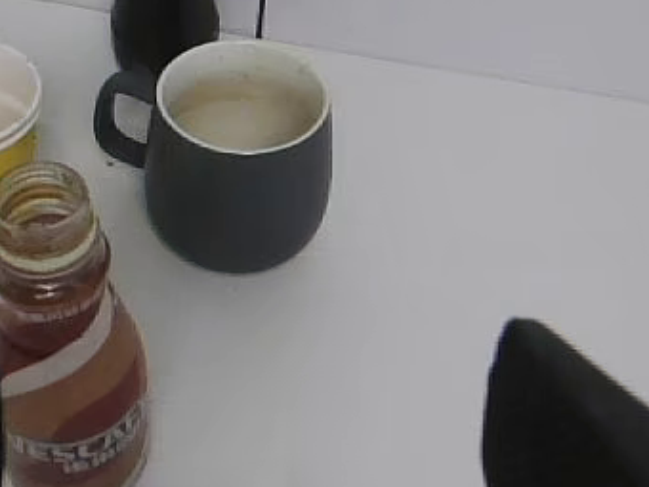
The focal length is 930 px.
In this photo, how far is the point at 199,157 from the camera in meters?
0.38

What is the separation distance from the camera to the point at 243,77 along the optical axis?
436 mm

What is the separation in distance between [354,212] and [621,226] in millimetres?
135

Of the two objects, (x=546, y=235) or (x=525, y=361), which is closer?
(x=525, y=361)

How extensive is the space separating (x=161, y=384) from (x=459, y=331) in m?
0.14

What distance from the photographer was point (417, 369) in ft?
1.37

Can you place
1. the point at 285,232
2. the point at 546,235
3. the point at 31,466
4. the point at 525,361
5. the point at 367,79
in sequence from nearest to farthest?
the point at 525,361, the point at 31,466, the point at 285,232, the point at 546,235, the point at 367,79

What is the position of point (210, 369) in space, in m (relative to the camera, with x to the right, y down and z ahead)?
(-0.049, 0.055, 0.406)

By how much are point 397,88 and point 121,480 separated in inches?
11.13

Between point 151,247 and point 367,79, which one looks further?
point 367,79

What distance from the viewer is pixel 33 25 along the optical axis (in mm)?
540

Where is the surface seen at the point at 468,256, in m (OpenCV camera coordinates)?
(0.070, 0.006, 0.461)

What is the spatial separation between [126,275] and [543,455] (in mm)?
346

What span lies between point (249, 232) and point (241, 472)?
102mm

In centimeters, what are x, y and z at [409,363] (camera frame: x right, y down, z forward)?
(3.7, 5.3, 41.9)

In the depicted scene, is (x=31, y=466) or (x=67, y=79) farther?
(x=67, y=79)

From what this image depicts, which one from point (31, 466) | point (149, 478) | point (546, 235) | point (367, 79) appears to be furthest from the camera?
point (367, 79)

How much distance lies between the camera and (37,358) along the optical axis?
0.938 feet

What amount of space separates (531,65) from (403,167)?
0.11 metres

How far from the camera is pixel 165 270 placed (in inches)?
17.15

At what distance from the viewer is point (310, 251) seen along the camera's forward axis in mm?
453

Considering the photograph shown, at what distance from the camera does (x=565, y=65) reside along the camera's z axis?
0.54 meters

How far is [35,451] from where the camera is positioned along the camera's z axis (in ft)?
1.03
